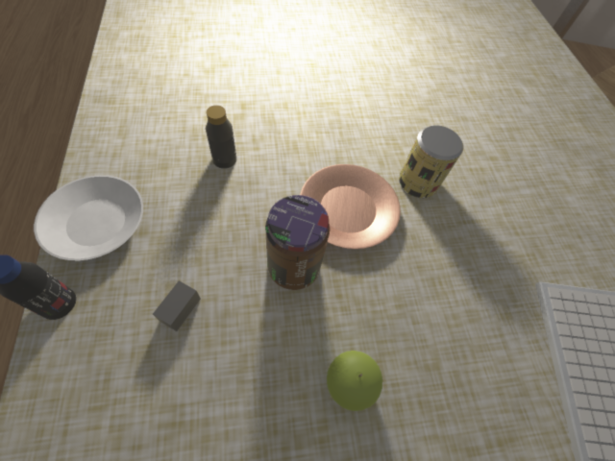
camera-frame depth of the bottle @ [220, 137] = 579 millimetres
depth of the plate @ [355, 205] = 621 millimetres
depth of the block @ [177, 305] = 481 millimetres
